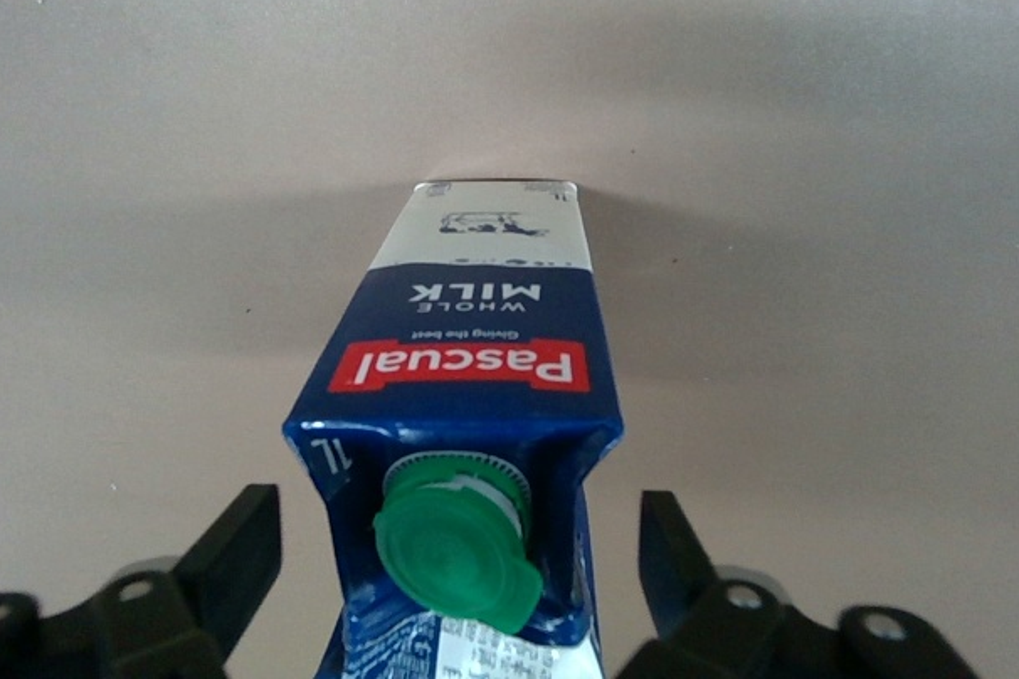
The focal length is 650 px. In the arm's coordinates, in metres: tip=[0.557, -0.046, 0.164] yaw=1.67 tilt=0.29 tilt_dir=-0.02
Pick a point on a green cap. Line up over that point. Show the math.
Green cap: pixel (458, 547)
Where the gripper would land: (460, 529)
Gap right in the picture ~ 0.004 m
Gap up in the picture ~ 0.027 m (measured parallel to the ground, though from here the point appears below the landing spot)
Picture right, in the arm's axes = (cos(yaw), sin(yaw)) = (cos(1.67), sin(1.67)) = (-0.099, 0.995)
Picture up, in the arm's axes = (-sin(yaw), cos(yaw)) = (-0.995, -0.099)
Move = gap right * picture right + gap up * picture up = 0.004 * (-0.099, 0.995) + 0.027 * (-0.995, -0.099) = (-0.027, 0.001) m
New position = tip + move = (0.557, -0.046) + (-0.027, 0.001) = (0.530, -0.045) m
Length of the move = sqrt((-0.027)**2 + 0.001**2) = 0.027 m
Lined up before the move (within 0.02 m)? 0.027 >= 0.02, so no
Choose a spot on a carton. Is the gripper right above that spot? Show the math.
Carton: pixel (461, 358)
Where the gripper would land: (460, 529)
Gap right in the picture ~ 0.002 m
Gap up in the picture ~ 0.048 m
Picture right, in the arm's axes = (cos(yaw), sin(yaw)) = (cos(1.67), sin(1.67)) = (-0.099, 0.995)
Picture up, in the arm's axes = (-sin(yaw), cos(yaw)) = (-0.995, -0.099)
Move = gap right * picture right + gap up * picture up = 0.002 * (-0.099, 0.995) + 0.048 * (-0.995, -0.099) = (-0.048, -0.003) m
New position = tip + move = (0.557, -0.046) + (-0.048, -0.003) = (0.509, -0.049) m
Length of the move = sqrt((-0.048)**2 + (-0.003)**2) = 0.048 m
Lined up (within 0.02 m)? 0.048 >= 0.02, so no
